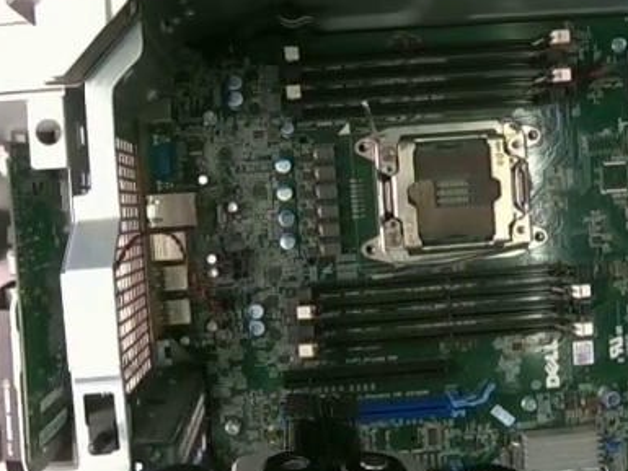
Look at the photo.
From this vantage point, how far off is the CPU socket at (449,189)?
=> 35.1 centimeters.
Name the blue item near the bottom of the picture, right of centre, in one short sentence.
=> It is a long blue expansion card slot on the circuit board.
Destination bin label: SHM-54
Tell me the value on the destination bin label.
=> SHM-54
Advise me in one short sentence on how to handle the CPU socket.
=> Ground yourself first and avoid touching the delicate contacts inside the metal frame.
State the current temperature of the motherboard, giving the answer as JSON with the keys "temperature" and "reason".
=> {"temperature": null, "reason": "A photo can't show how hot or cold the motherboard is."}
